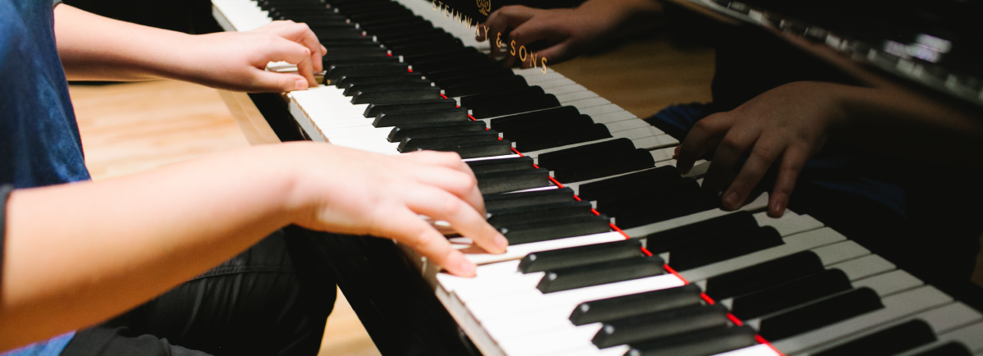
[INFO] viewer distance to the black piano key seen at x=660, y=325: 459 millimeters
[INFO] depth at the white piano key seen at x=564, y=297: 485 millimeters
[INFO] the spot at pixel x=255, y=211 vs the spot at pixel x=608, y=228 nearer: The spot at pixel x=255, y=211
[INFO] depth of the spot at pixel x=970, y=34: 457 millimeters
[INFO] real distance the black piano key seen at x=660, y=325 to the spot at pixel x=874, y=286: 149 millimeters
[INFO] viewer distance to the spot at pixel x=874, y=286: 487 millimeters
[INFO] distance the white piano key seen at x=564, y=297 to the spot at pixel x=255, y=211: 200 millimeters
